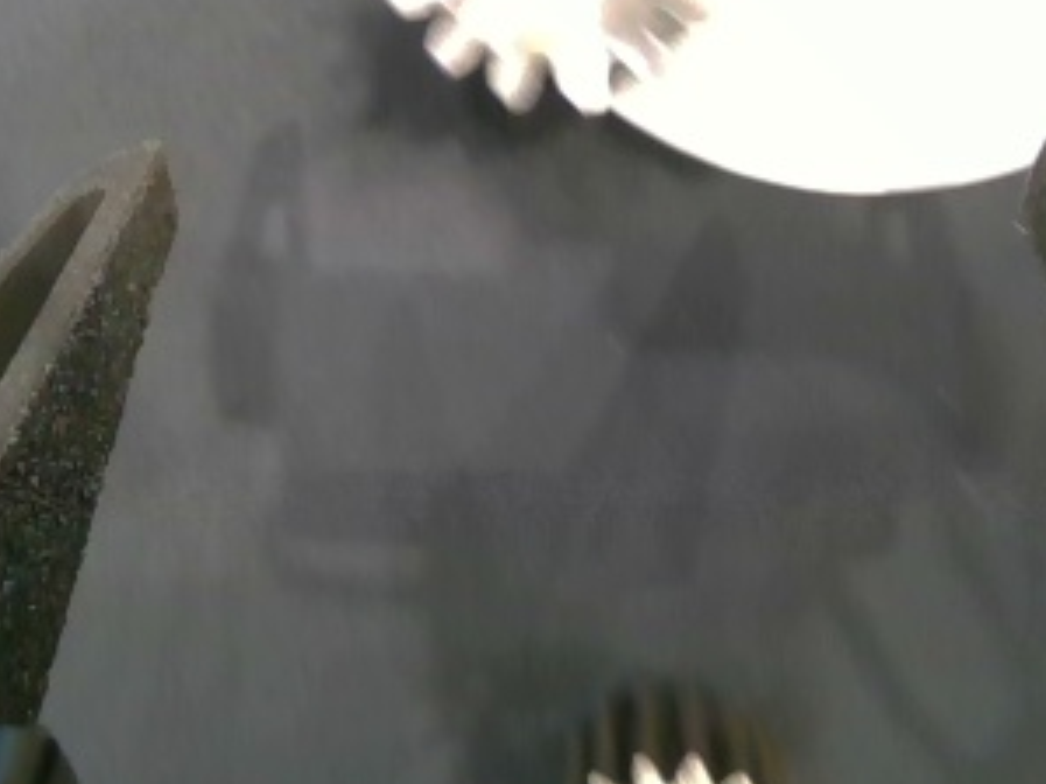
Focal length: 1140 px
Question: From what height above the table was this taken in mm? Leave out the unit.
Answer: 189

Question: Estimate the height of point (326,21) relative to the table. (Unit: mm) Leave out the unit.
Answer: 0

